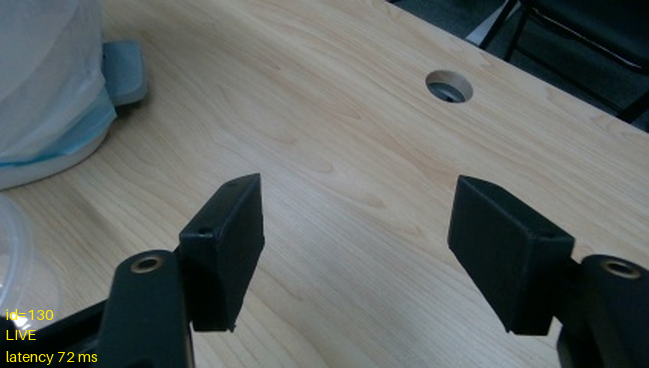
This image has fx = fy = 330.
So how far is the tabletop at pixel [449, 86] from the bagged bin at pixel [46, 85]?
approximately 33.9 centimeters

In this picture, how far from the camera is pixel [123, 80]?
approximately 26.5 centimeters

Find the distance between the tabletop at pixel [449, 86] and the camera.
approximately 35.3 centimeters

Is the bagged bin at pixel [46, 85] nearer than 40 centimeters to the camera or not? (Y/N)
Y

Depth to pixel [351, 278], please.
approximately 22.5 centimeters

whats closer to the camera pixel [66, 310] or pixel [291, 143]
pixel [66, 310]

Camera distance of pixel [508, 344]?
approximately 21.2 centimeters

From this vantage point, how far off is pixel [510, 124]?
approximately 32.0 centimeters

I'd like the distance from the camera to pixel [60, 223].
approximately 22.7 centimeters

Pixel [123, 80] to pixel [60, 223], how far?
approximately 11.8 centimeters

